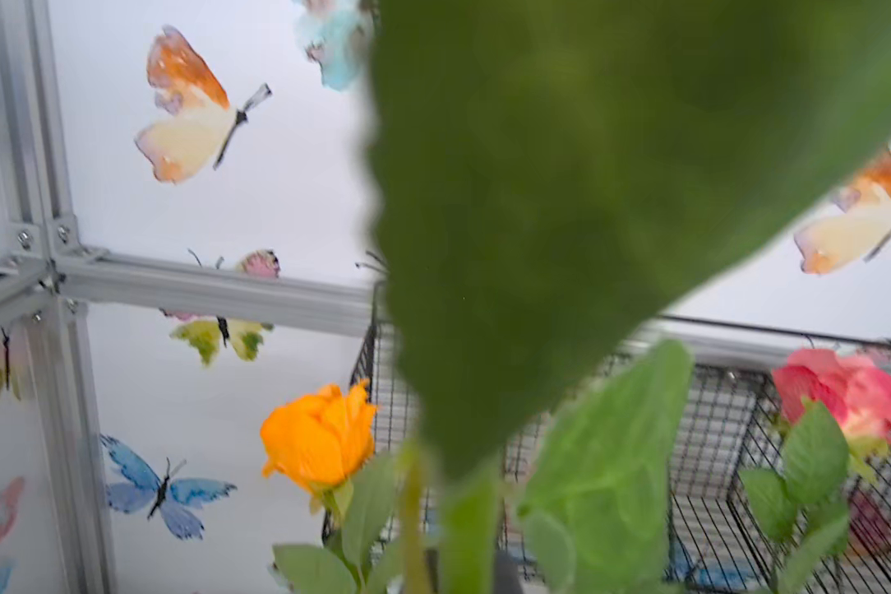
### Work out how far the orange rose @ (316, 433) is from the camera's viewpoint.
roughly 12.2 inches

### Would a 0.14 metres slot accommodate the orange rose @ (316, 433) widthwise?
yep

